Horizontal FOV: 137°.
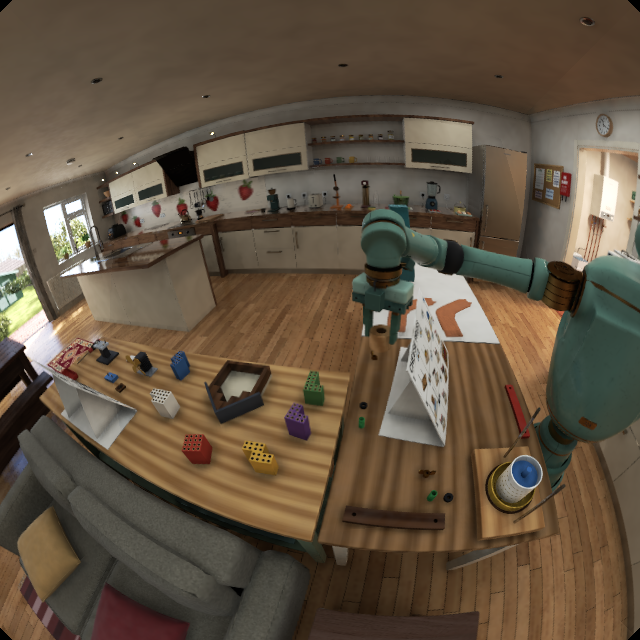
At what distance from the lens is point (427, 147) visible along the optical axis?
2714 millimetres

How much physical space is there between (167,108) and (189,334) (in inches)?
104.70

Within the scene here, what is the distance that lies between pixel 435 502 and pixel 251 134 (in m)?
4.186

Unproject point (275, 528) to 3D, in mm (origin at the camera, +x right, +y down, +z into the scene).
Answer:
(-99, 466, 466)

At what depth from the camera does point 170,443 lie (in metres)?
0.663

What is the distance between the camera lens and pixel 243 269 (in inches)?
157.74

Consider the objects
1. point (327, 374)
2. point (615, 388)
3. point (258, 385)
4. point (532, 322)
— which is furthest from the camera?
point (532, 322)

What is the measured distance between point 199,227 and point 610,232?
7.036 metres

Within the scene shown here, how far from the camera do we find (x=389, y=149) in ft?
10.201

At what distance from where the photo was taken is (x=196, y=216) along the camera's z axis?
429.1 cm

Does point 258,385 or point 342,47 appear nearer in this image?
point 258,385

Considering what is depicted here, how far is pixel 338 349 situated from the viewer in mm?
2286

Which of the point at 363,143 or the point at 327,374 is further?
the point at 363,143

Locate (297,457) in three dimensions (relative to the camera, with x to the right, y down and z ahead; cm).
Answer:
(-5.9, 35.8, 63.3)

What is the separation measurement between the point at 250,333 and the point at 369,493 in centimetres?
222.1

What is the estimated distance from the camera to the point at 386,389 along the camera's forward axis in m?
0.841

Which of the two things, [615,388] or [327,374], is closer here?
[615,388]

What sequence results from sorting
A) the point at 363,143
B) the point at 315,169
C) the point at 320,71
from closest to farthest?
the point at 320,71 < the point at 363,143 < the point at 315,169

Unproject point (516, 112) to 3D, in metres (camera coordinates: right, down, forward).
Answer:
(2.735, -2.888, 2.191)

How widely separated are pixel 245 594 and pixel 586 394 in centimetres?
104.0

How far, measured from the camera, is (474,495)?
1.595ft

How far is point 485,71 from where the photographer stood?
1329 mm

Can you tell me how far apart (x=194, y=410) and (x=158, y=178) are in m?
4.696
